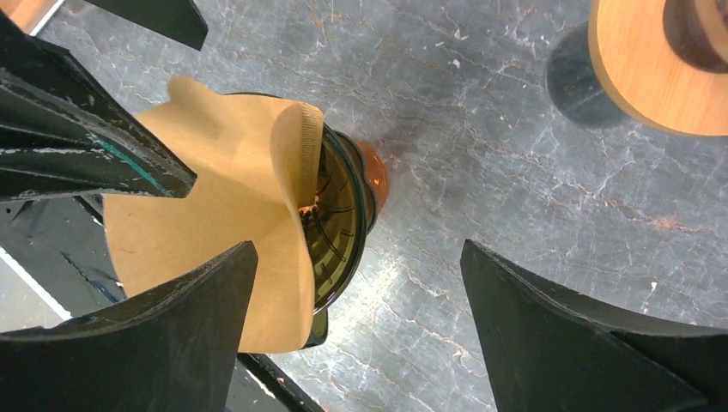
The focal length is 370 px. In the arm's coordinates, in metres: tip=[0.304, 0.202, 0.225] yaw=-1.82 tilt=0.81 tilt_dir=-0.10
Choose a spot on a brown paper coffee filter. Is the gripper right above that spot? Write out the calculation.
Brown paper coffee filter: at (244, 137)
Spot straight below the gripper: (360, 246)
Gap right in the image ≈ -0.038 m
Gap up in the image ≈ 0.044 m
Image right, in the arm's axes = (cos(yaw), sin(yaw)) = (cos(-1.82), sin(-1.82)) = (-0.247, -0.969)
Image up, in the arm's axes = (-sin(yaw), cos(yaw)) = (0.969, -0.247)
Move = gap right * image right + gap up * image up = -0.038 * (-0.247, -0.969) + 0.044 * (0.969, -0.247) = (0.052, 0.026) m
New position = tip + move = (0.304, 0.202) + (0.052, 0.026) = (0.356, 0.228) m
Length of the move = sqrt(0.052^2 + 0.026^2) = 0.058 m
Lined up (within 0.02 m)? 0.058 >= 0.02, so no
